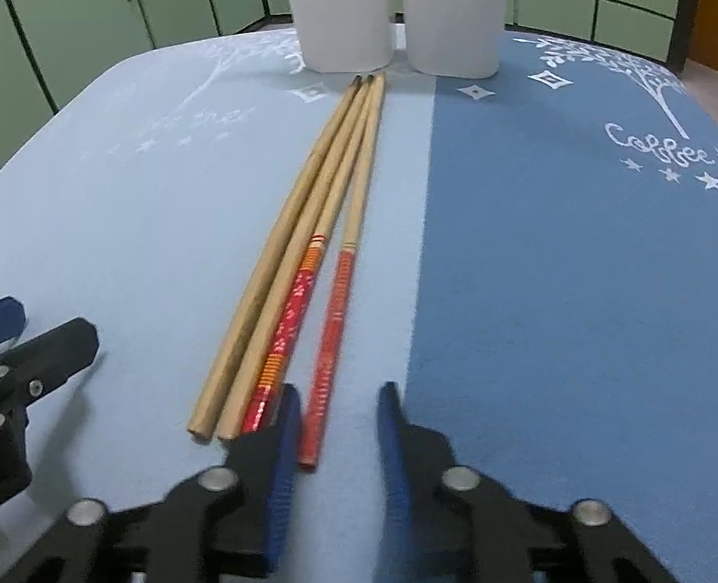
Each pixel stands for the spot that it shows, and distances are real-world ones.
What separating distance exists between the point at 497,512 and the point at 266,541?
0.041 meters

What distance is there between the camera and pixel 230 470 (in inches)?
3.28

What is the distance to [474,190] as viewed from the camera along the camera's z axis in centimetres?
18.5

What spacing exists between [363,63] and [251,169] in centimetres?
12.7

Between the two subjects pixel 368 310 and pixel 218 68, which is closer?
pixel 368 310

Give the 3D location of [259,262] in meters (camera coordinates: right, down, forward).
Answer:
(-0.038, -0.011, 0.163)

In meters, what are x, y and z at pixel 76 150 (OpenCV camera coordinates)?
(-0.208, -0.105, 0.259)

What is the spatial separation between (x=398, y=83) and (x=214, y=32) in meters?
1.905

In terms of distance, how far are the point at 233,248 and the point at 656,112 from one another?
28.7 cm

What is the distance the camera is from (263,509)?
7.2 cm

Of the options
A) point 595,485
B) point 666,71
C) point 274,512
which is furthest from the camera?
point 666,71

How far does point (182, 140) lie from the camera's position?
23.9 cm

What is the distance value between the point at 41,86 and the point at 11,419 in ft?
4.920

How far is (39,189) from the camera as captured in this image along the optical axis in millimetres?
232

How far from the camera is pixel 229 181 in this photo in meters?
0.205

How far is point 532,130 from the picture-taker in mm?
215

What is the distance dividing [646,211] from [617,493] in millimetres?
134

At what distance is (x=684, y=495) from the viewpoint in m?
0.095

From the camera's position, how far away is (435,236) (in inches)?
6.65

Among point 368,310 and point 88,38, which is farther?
point 88,38

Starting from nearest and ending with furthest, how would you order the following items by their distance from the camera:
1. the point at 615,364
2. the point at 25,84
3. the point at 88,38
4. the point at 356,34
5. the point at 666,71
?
the point at 615,364 < the point at 356,34 < the point at 666,71 < the point at 25,84 < the point at 88,38

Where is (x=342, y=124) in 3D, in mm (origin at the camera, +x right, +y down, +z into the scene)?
(-8, -88, 218)
